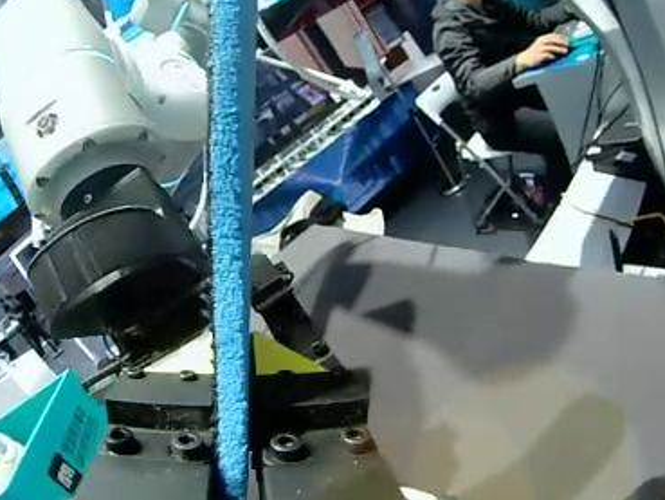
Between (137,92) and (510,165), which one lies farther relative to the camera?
(510,165)

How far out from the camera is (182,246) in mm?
158

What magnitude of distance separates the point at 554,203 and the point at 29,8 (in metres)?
1.816

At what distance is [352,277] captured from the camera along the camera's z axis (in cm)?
62.4

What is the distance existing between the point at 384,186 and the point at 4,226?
241.08 inches

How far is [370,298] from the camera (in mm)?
538

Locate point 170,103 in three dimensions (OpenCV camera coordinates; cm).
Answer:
(-12.1, -11.0, 25.4)

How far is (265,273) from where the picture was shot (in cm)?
18.7

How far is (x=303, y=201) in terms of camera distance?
1834 mm

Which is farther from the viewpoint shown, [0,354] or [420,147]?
[0,354]

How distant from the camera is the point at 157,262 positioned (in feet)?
0.427

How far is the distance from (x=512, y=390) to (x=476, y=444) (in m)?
0.053

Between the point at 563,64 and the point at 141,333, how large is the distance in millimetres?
1076

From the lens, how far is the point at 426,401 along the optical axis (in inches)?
12.90

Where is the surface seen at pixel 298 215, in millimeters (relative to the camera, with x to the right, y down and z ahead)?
(-162, -162, 1804)

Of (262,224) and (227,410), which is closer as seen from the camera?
(227,410)

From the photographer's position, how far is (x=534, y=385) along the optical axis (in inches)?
10.53
